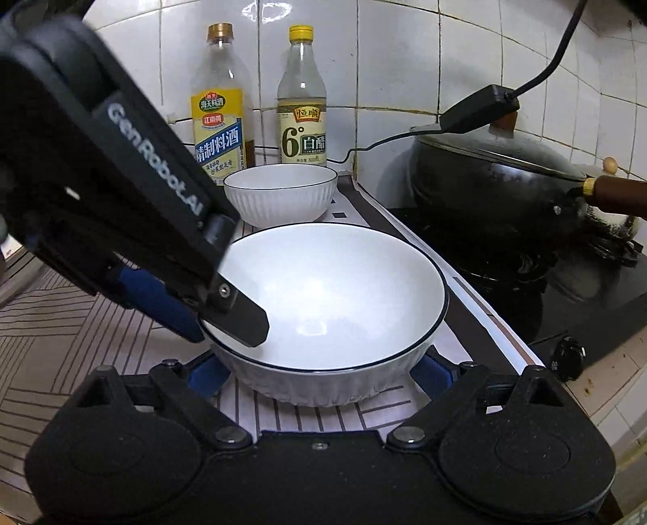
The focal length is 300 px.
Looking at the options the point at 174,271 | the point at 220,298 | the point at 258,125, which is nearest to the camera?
the point at 174,271

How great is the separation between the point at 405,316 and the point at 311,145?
29.1 cm

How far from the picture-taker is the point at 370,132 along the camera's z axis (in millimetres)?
446

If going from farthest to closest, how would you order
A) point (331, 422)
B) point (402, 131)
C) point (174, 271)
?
1. point (402, 131)
2. point (331, 422)
3. point (174, 271)

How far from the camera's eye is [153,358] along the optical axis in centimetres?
16.3

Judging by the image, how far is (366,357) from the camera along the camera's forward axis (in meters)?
0.14

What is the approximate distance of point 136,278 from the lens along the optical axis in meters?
0.12

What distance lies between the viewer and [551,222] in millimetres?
240

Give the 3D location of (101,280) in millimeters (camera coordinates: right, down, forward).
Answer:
(-94, 0, 106)

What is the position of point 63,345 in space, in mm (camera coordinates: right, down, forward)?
(-192, 49, 163)

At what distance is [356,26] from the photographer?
1.126 ft

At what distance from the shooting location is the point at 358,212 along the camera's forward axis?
0.37 meters

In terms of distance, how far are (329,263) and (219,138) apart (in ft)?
0.89

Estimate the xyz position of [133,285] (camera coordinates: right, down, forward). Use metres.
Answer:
(-0.082, 0.002, 0.116)

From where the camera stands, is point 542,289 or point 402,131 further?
point 402,131

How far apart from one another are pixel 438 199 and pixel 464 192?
0.04m

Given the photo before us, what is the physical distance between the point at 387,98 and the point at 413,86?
55 millimetres

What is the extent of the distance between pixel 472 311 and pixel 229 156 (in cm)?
32.3

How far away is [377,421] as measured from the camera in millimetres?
132

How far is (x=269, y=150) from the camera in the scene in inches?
16.99

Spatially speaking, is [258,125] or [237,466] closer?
[237,466]

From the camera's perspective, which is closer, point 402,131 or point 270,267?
point 270,267

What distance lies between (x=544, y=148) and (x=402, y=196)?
0.27 m
